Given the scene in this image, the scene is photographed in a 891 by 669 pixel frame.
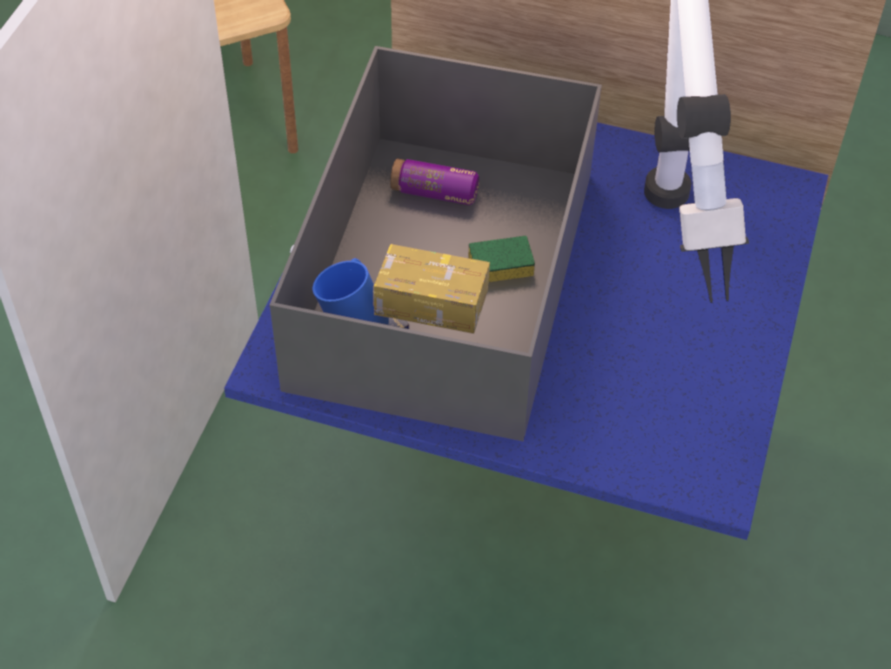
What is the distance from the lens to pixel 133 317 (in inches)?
113.07

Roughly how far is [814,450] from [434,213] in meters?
1.286

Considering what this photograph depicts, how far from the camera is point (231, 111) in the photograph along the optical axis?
4108 mm

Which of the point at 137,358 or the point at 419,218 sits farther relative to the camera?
the point at 137,358

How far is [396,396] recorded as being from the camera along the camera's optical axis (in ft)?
7.607

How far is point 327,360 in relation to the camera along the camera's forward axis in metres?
2.286

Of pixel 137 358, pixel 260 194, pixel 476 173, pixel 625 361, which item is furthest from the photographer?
pixel 260 194

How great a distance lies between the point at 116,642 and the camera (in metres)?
3.111

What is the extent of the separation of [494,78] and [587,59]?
0.953 feet

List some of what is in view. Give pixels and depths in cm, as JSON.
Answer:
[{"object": "mug", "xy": [347, 292], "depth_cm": 235.6}, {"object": "jar", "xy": [435, 181], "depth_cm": 260.2}]

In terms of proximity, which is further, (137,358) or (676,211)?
(137,358)

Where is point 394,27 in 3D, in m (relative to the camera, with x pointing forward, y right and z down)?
(2.861, -0.098, -0.594)

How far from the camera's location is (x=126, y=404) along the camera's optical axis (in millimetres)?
2949

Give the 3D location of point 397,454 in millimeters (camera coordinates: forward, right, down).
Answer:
(3412, -111, 276)

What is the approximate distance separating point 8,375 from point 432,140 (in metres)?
1.390

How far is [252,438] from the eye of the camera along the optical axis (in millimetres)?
3434

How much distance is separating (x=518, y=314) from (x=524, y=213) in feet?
0.759

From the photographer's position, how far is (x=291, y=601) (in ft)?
10.418
